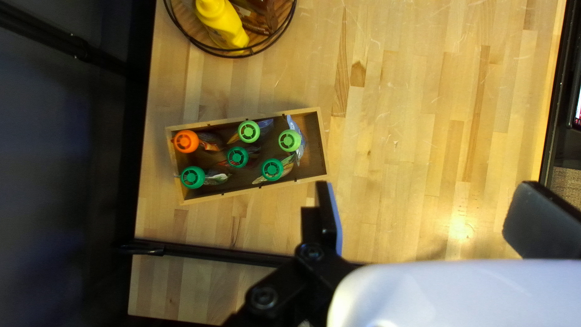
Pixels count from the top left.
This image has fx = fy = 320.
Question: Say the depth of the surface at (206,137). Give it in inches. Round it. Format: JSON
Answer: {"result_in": 21}

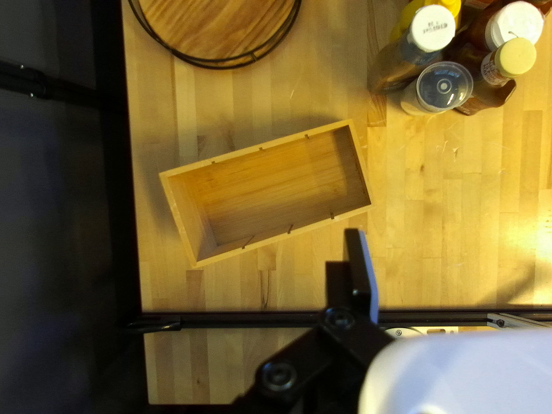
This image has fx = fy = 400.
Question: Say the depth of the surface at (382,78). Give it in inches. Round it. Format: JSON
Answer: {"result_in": 20}

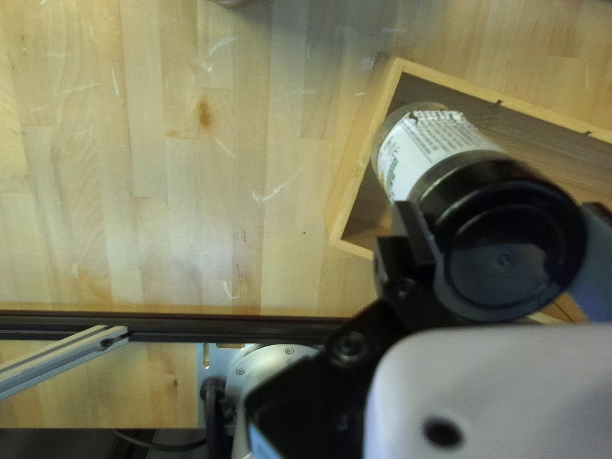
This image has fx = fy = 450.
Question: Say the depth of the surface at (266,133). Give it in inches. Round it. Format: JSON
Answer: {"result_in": 15}

